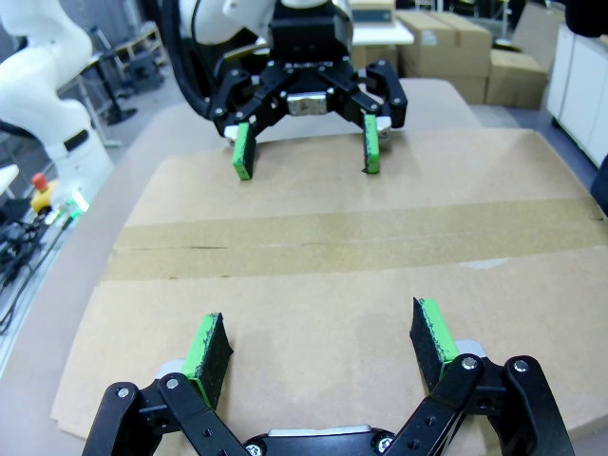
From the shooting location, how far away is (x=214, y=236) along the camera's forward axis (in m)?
0.20

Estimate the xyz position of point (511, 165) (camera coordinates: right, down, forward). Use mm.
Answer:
(148, -49, 215)

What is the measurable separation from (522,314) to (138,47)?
468.5cm

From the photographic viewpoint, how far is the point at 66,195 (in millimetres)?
590

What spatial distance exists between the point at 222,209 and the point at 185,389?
0.460ft

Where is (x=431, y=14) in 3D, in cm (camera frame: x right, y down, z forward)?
(107.3, -185.0, 237.4)

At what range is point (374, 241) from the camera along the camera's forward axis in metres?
0.18

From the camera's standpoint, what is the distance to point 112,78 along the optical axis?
3174mm

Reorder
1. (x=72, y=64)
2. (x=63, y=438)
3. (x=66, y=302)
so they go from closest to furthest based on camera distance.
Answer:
1. (x=63, y=438)
2. (x=66, y=302)
3. (x=72, y=64)

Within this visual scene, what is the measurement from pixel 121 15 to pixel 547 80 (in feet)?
16.68

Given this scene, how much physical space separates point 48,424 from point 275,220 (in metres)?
0.29

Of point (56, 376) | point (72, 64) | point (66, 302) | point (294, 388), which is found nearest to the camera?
point (294, 388)

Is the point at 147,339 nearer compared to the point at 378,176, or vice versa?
the point at 147,339

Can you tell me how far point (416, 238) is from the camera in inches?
7.09

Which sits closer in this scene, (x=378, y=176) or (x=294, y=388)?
(x=294, y=388)

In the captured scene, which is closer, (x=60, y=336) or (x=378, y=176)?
(x=378, y=176)

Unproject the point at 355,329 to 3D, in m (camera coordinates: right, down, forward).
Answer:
(0.022, 0.041, 0.147)

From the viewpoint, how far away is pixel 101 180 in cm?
61.0

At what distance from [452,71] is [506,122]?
21.32 inches

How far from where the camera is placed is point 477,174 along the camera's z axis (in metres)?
0.21

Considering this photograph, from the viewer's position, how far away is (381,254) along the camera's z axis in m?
0.18

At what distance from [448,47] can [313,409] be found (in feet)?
8.40

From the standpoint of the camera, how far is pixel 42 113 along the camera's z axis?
1.473 feet
